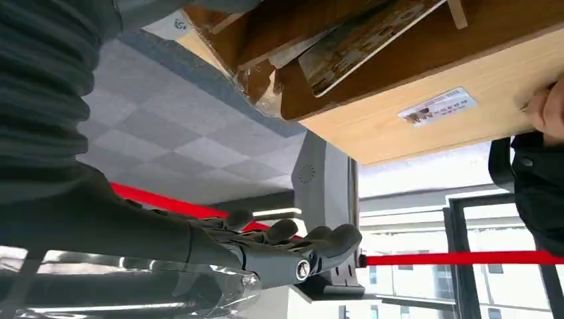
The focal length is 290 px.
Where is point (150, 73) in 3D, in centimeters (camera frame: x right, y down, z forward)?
(-75.0, -50.3, 162.5)

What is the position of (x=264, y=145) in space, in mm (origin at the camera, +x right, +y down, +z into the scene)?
(-149, -136, 2364)

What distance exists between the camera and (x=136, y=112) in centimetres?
204.1

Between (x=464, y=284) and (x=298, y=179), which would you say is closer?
(x=298, y=179)

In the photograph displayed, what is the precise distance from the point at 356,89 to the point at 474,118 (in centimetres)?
35.6

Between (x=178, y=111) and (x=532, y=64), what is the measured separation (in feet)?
6.428

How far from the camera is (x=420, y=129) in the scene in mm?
443

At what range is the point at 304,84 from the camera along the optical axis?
0.554 feet

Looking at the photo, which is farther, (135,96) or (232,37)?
(135,96)

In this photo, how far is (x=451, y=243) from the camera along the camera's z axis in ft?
10.361

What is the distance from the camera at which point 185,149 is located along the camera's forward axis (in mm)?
2602

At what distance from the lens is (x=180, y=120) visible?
209.6 cm

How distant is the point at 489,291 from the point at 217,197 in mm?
3419

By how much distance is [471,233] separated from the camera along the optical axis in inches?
131.23

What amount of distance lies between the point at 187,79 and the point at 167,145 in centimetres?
105.0

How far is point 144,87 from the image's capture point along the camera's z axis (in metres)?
1.754

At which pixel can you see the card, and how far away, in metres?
(436, 106), 0.384 metres

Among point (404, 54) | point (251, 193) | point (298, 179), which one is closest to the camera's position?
point (404, 54)
